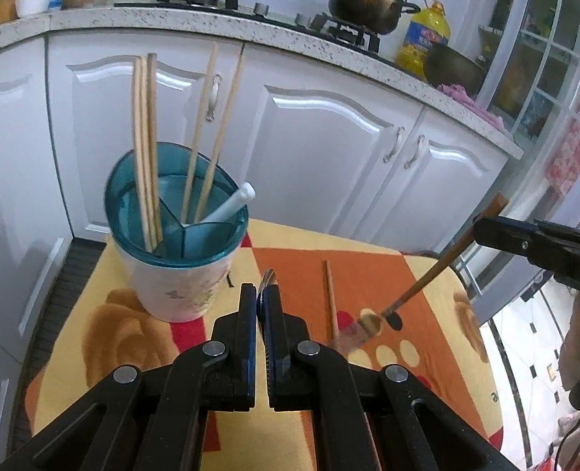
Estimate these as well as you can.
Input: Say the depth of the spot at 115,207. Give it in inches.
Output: 7.5 in.
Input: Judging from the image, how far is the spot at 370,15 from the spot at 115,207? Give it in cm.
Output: 80.8 cm.
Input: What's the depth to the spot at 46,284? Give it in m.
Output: 0.571 m.
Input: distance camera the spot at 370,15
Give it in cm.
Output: 59.5 cm.
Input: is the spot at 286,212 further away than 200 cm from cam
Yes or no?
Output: No.
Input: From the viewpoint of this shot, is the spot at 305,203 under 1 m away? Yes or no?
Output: Yes.
